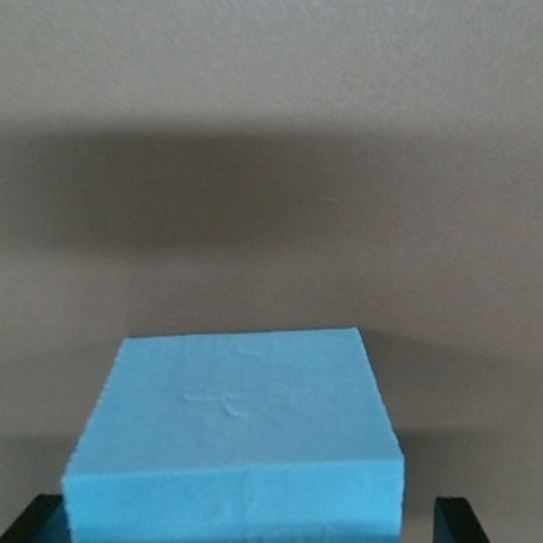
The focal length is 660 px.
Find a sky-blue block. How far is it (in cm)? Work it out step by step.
Position in the image: (235, 474)
Edge pixels: (65, 497), (401, 497)
Span in the image = 401 - 65 = 336 px
True span ≈ 5.9 cm
Distance = focal length * true span / span in the image = 660 * 5.9 / 336 = 11.6 cm
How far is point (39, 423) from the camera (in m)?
0.172
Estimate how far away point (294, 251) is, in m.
0.161
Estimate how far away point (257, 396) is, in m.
0.138
